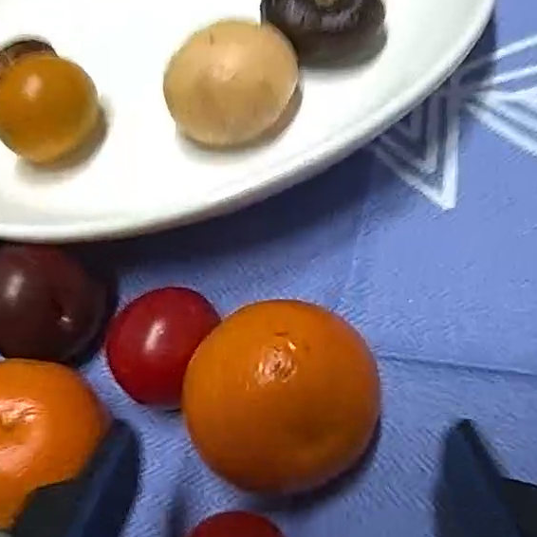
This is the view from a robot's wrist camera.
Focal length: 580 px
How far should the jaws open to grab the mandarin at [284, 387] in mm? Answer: around 45 mm
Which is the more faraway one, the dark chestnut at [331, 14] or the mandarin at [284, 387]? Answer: the dark chestnut
